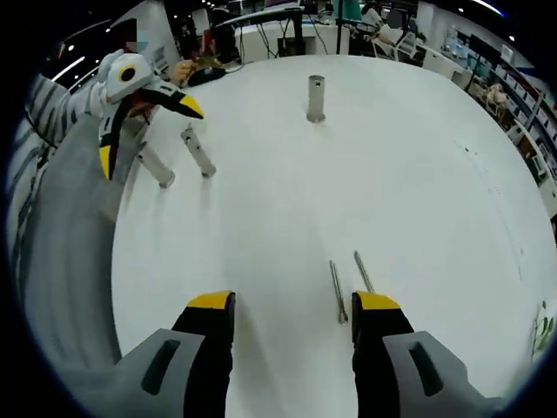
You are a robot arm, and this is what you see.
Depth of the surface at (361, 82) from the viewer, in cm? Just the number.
29.5
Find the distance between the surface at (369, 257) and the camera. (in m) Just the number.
0.140
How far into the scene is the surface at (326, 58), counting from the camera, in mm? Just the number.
384
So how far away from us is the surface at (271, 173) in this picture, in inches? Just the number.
7.4
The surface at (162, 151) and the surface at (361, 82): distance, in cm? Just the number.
40.2
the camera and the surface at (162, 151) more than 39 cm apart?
No
